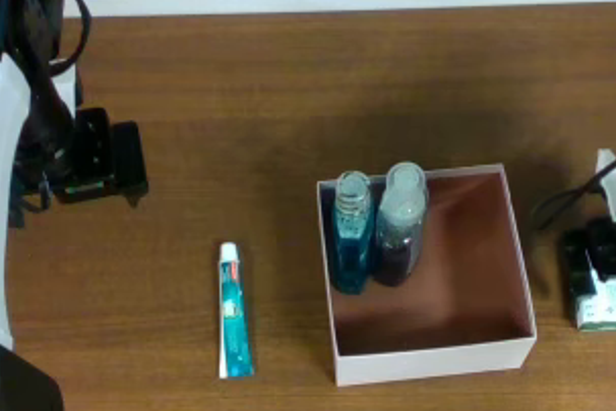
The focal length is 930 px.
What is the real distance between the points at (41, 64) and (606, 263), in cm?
52.1
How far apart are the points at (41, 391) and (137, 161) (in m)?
0.252
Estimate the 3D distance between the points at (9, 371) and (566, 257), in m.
0.553
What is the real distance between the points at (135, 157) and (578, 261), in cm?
41.8
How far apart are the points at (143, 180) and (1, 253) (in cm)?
20.5
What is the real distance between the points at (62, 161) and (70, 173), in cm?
2.0
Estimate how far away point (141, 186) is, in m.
0.729
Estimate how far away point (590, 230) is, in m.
0.868
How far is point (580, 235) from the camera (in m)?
0.889
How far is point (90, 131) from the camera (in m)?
0.724
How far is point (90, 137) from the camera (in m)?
0.722
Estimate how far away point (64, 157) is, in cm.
68.9
